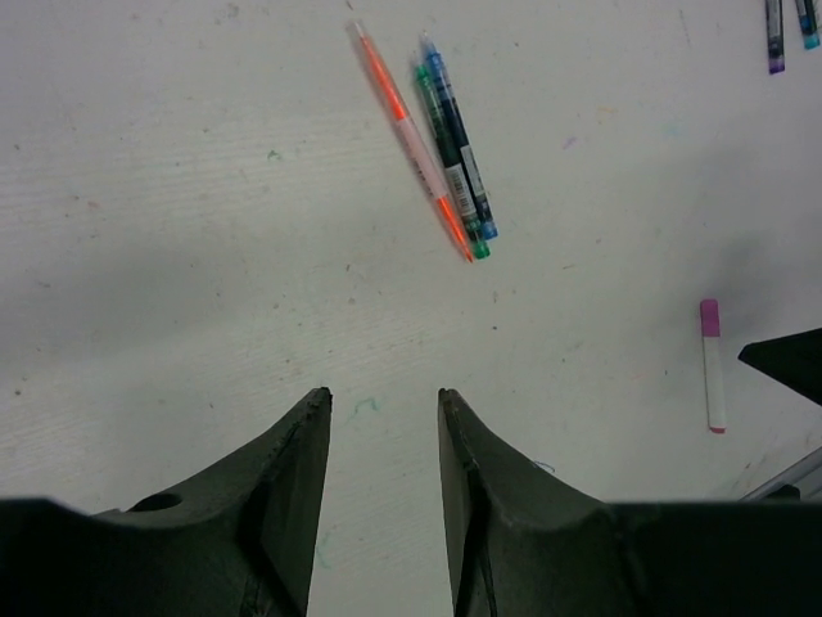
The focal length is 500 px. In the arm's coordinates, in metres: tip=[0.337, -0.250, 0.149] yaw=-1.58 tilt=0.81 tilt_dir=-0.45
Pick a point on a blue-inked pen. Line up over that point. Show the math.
Blue-inked pen: at (432, 57)
Going straight down, the gripper lands at: (296, 328)
Error right in the picture ≈ 0.076 m
Error up in the picture ≈ 0.149 m
Picture right, in the arm's axes = (cos(yaw), sin(yaw)) = (cos(-1.58), sin(-1.58)) = (-0.009, -1.000)
Picture up, in the arm's axes = (-sin(yaw), cos(yaw)) = (1.000, -0.009)
Move = error right × picture right + error up × picture up = 0.076 × (-0.009, -1.000) + 0.149 × (1.000, -0.009) = (0.148, -0.077) m
Goal = tip + move = (0.337, -0.250) + (0.148, -0.077) = (0.485, -0.327) m
Length of the move = √(0.148² + (-0.077)²) = 0.167 m
Lined up before moving (within 0.02 m)? 0.167 ≥ 0.02, so no
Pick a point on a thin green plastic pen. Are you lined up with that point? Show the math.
Thin green plastic pen: at (450, 154)
Going straight down, the gripper lands at: (296, 328)
Error right in the picture ≈ 0.088 m
Error up in the picture ≈ 0.097 m
Picture right, in the arm's axes = (cos(yaw), sin(yaw)) = (cos(-1.58), sin(-1.58)) = (-0.009, -1.000)
Picture up, in the arm's axes = (-sin(yaw), cos(yaw)) = (1.000, -0.009)
Move = error right × picture right + error up × picture up = 0.088 × (-0.009, -1.000) + 0.097 × (1.000, -0.009) = (0.096, -0.089) m
Goal = tip + move = (0.337, -0.250) + (0.096, -0.089) = (0.433, -0.339) m
Length of the move = √(0.096² + (-0.089)²) = 0.131 m
Lined up (within 0.02 m)? 0.131 ≥ 0.02, so no
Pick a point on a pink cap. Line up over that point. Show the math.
Pink cap: at (709, 307)
Going straight down, the gripper lands at: (296, 328)
Error right in the picture ≈ 0.341 m
Error up in the picture ≈ -0.002 m
Picture right, in the arm's axes = (cos(yaw), sin(yaw)) = (cos(-1.58), sin(-1.58)) = (-0.009, -1.000)
Picture up, in the arm's axes = (-sin(yaw), cos(yaw)) = (1.000, -0.009)
Move = error right × picture right + error up × picture up = 0.341 × (-0.009, -1.000) + (-0.002) × (1.000, -0.009) = (-0.005, -0.341) m
Goal = tip + move = (0.337, -0.250) + (-0.005, -0.341) = (0.332, -0.591) m
Length of the move = √((-0.005)² + (-0.341)²) = 0.341 m
Lined up before moving (within 0.02 m)? 0.341 ≥ 0.02, so no
